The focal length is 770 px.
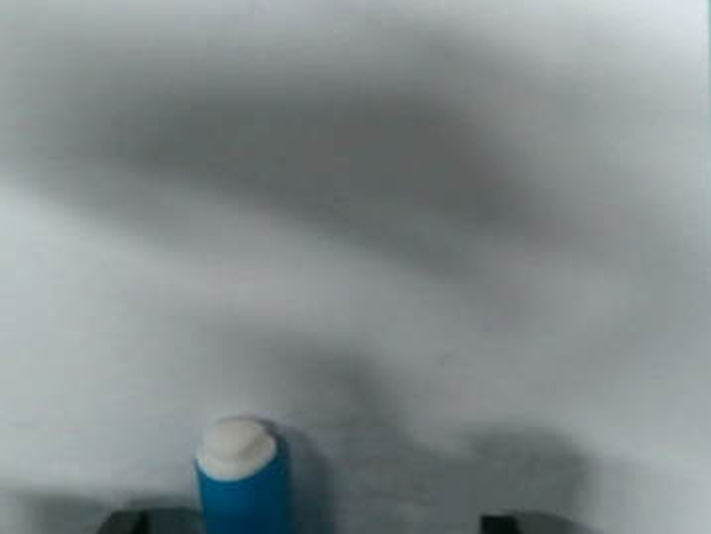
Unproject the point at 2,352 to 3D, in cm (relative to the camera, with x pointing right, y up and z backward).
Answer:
(-6.8, -1.7, -15.0)

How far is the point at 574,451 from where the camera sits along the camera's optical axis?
0.502 ft

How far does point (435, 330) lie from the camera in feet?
0.479

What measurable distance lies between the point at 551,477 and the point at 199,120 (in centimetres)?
9.8

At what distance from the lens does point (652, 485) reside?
155 millimetres

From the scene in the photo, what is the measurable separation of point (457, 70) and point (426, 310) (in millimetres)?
44

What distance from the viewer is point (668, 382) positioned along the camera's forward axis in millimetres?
148

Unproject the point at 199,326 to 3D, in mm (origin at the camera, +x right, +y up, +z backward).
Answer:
(-30, -11, -147)

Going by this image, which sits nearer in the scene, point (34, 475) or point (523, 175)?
point (523, 175)

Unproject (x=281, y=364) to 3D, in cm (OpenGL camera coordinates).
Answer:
(-1.4, -1.9, -14.9)

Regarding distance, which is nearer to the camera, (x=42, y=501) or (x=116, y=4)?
(x=116, y=4)

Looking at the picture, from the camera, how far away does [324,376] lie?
0.149m

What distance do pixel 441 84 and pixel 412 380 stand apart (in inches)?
2.21

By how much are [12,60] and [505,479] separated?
0.121m

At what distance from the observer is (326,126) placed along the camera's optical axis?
0.444 feet

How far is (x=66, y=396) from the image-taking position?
0.152m

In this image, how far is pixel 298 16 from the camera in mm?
130

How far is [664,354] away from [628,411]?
0.014 m

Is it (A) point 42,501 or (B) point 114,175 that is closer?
(B) point 114,175

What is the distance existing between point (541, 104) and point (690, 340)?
55mm

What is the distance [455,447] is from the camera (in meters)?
0.153
